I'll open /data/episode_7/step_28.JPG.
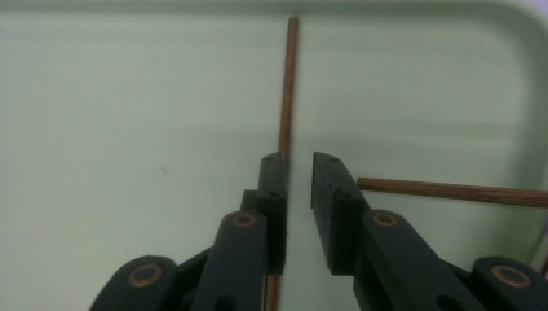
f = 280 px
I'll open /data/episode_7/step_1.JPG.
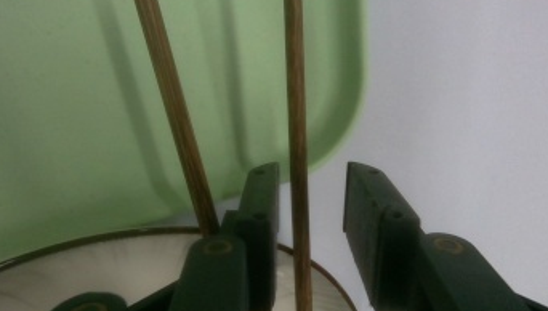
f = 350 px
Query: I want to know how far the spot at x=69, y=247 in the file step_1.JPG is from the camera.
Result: 9.2 cm
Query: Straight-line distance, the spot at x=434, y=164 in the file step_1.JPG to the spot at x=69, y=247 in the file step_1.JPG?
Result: 15.3 cm
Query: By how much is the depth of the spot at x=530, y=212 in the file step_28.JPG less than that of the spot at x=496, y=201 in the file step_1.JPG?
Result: 8.8 cm
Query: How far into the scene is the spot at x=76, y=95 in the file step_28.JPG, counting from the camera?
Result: 16.1 cm
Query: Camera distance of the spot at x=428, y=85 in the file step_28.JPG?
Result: 12.6 cm
